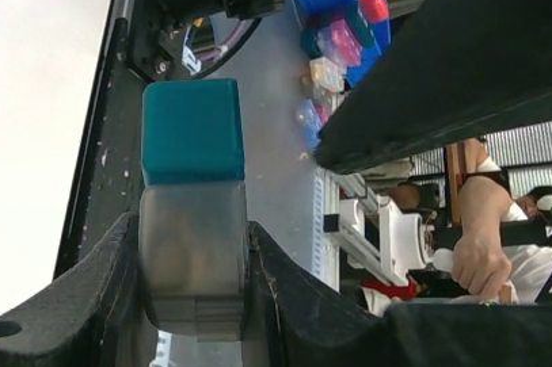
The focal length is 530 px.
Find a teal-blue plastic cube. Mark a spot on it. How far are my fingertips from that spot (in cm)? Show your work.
Where the fingertips would meet: at (191, 226), depth ≈ 14.9 cm
Teal-blue plastic cube: at (191, 118), depth ≈ 12.2 cm
Forward = object depth - fingertip depth = 12.2 - 14.9 = -2.7 cm
Right of the fingertips ≈ 0.1 cm
Down from the fingertips ≈ -2.8 cm
Total distance = √(forward² + right² + down²) = √((-2.7)² + 0.1² + (-2.8)²) = 3.9 cm
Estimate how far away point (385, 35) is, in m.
1.10
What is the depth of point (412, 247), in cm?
104.3
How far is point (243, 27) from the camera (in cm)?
66.0
